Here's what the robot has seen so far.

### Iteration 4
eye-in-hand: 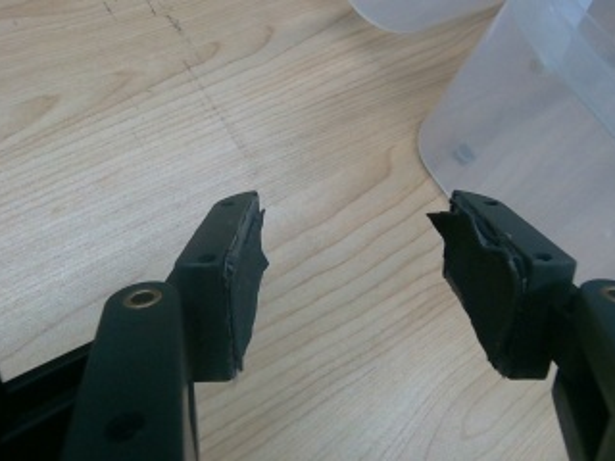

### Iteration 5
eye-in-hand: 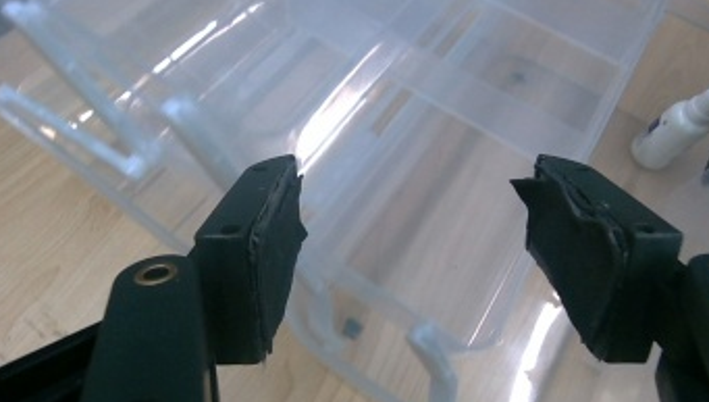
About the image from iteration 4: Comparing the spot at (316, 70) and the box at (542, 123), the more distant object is the spot at (316, 70).
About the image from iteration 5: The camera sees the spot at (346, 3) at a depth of 40.5 centimeters.
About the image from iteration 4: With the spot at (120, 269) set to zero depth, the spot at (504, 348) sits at -8.9 centimeters.
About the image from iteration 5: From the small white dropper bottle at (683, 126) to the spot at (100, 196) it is 40.3 centimeters.
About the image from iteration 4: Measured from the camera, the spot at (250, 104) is 21.4 centimeters away.
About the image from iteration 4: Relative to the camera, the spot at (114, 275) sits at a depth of 17.3 centimeters.
